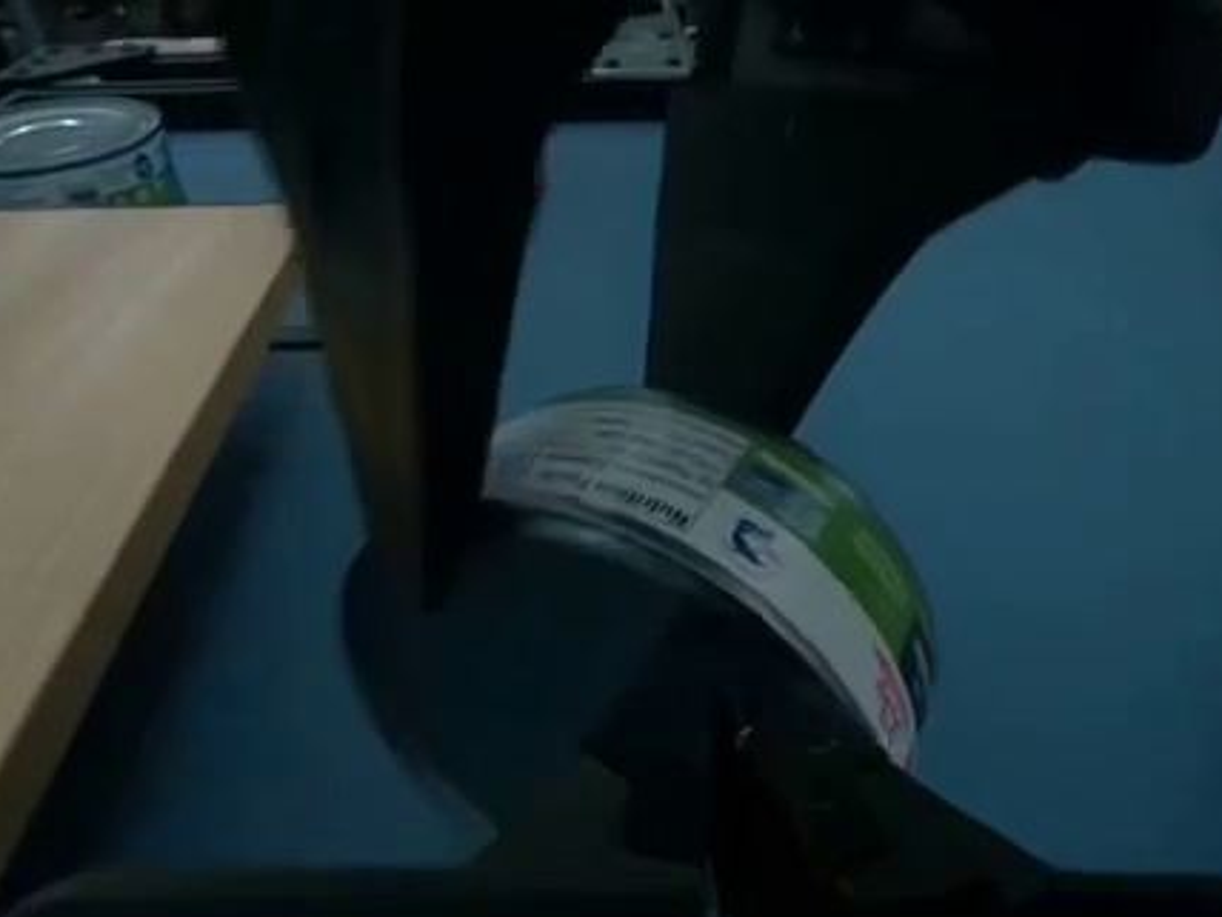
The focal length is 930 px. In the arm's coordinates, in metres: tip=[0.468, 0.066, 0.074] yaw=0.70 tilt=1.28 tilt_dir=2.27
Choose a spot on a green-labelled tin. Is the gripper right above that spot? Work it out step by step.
Green-labelled tin: pixel (712, 544)
Where the gripper would land: (717, 683)
Error right in the image: about -0.001 m
Error up in the image: about 0.005 m
Image right, in the arm's axes = (cos(yaw), sin(yaw)) = (cos(0.70), sin(0.70)) = (0.765, 0.644)
Image up, in the arm's axes = (-sin(yaw), cos(yaw)) = (-0.644, 0.765)
Move = error right * image right + error up * image up = -0.001 * (0.765, 0.644) + 0.005 * (-0.644, 0.765) = (-0.004, 0.003) m
Target = tip + move = (0.468, 0.066) + (-0.004, 0.003) = (0.464, 0.069) m
Length of the move = sqrt((-0.004)^2 + 0.003^2) = 0.005 m
Lined up (within 0.02 m)? 0.005 < 0.02, so yes
